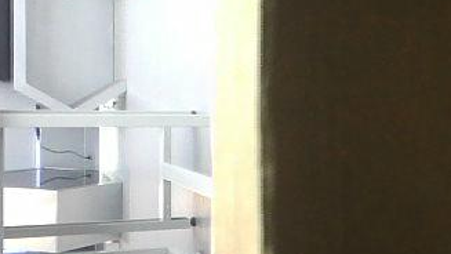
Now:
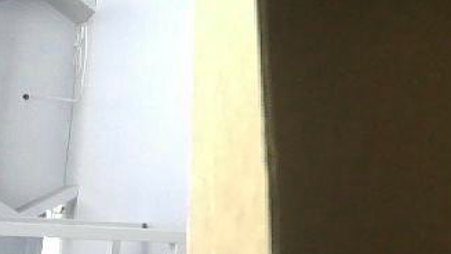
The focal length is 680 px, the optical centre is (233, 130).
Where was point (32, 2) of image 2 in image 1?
out of view
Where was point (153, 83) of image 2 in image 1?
out of view
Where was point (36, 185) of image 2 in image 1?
[86, 82]
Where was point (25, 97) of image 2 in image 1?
out of view
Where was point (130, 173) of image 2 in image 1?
[175, 62]
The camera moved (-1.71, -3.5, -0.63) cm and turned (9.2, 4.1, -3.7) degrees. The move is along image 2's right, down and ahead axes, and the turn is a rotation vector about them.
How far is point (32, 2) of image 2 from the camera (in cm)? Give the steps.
Match in image 1: out of view, so can't triangulate
Estimated depth ≈ 545.1 cm
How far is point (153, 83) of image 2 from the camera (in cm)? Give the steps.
Match in image 1: out of view, so can't triangulate
Estimated depth ≈ 365.4 cm
